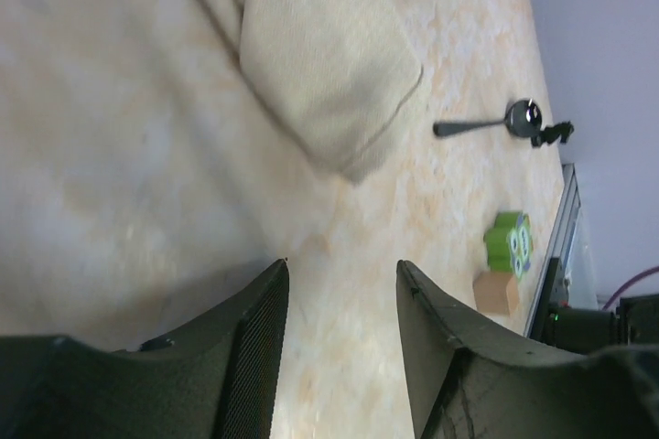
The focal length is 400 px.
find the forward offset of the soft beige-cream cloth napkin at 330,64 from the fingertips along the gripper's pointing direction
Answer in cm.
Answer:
5.8
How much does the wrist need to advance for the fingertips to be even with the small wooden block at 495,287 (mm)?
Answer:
69
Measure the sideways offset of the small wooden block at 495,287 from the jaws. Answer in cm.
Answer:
11.4 to the right
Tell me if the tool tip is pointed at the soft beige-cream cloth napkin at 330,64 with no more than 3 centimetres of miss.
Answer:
nope
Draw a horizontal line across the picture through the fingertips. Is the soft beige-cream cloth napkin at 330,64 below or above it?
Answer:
above
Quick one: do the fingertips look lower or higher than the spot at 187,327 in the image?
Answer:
higher
